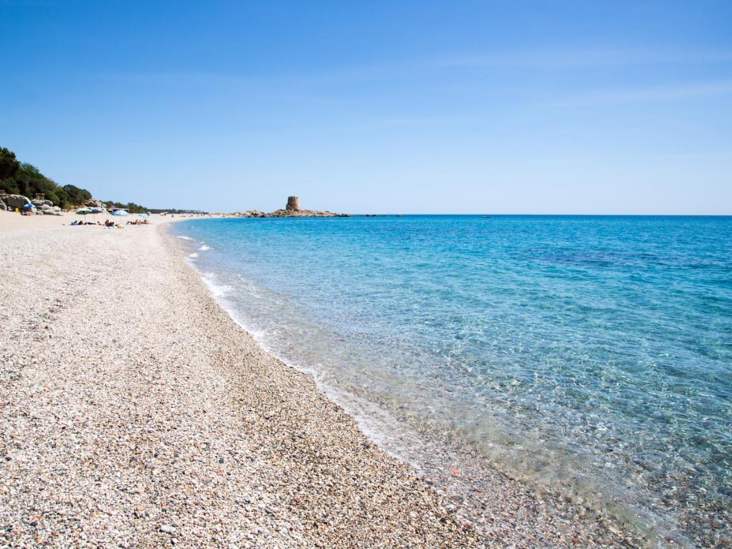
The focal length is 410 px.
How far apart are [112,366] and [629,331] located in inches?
498

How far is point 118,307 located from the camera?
10.8 metres

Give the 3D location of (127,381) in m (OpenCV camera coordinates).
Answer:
(-3.80, 1.71, 6.38)

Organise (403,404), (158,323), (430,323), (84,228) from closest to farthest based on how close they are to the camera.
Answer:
(403,404)
(158,323)
(430,323)
(84,228)

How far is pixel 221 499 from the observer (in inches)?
158

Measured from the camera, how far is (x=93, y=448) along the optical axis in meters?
4.49

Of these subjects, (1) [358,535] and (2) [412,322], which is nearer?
(1) [358,535]

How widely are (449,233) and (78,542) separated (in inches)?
2785

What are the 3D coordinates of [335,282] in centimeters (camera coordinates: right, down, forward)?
(-142, 39, 1888)

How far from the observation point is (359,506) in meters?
4.33

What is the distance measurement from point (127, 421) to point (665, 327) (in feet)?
44.8

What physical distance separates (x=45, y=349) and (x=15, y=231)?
2689 centimetres

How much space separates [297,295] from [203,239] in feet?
112

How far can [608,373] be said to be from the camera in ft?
28.4

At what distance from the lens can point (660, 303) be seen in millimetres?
15271

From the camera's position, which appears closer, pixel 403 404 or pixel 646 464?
pixel 646 464

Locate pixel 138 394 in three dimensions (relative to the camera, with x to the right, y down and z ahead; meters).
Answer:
(-3.41, 1.80, 6.00)

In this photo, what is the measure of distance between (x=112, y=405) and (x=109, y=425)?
56 centimetres

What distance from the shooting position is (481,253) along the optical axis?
3342 centimetres

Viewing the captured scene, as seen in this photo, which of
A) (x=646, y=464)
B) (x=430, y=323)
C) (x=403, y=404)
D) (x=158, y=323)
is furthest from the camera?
(x=430, y=323)

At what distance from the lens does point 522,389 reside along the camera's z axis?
7.87 m

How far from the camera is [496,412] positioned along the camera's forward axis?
22.9 feet

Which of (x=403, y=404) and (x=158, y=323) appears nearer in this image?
(x=403, y=404)
